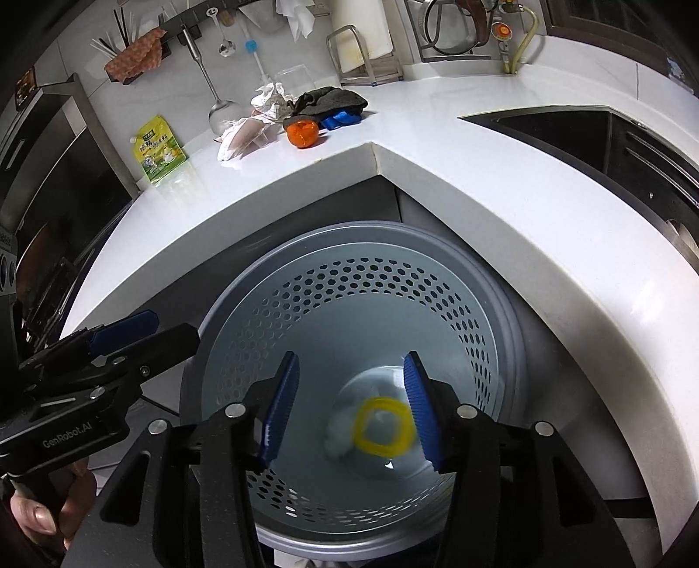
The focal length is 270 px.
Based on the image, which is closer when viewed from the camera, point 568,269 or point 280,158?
point 568,269

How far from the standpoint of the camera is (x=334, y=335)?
342mm

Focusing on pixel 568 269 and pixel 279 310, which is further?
pixel 279 310

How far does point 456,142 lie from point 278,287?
0.219 meters

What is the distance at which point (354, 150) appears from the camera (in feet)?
0.701

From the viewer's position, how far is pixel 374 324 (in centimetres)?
32.9

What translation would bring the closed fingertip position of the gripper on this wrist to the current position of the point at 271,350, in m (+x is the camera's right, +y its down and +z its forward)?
(-0.093, 0.024, 0.172)

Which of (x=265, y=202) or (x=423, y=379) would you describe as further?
(x=265, y=202)

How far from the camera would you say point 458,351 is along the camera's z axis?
0.805ft

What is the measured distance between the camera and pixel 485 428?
65 mm

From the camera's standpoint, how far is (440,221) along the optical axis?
214 mm

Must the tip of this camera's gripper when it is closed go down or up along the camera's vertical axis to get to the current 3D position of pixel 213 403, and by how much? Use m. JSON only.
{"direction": "down", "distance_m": 0.063}

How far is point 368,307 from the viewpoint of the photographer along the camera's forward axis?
31.6 cm

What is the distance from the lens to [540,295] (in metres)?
0.106

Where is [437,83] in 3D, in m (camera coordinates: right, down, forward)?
(0.164, -0.410, 0.370)

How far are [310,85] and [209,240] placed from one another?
65.9 centimetres

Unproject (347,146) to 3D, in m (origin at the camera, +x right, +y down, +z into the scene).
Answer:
(-0.003, -0.137, 0.215)

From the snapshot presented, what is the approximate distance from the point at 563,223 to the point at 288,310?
0.273 m

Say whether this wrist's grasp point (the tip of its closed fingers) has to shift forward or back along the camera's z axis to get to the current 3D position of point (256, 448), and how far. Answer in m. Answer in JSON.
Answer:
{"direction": "back", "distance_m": 0.067}

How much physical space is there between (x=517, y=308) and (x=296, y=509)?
21.9 cm

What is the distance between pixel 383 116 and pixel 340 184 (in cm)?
12.1

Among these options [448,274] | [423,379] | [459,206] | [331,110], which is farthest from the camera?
[331,110]

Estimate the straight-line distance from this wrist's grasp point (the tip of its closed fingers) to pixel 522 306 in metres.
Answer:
0.113

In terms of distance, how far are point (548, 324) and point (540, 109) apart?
0.974 feet

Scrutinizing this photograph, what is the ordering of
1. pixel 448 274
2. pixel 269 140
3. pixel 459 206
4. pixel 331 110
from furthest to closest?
pixel 269 140 → pixel 331 110 → pixel 448 274 → pixel 459 206

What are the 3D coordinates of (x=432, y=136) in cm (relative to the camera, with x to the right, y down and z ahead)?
(6.8, -13.4, 18.8)

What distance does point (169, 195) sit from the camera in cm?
34.7
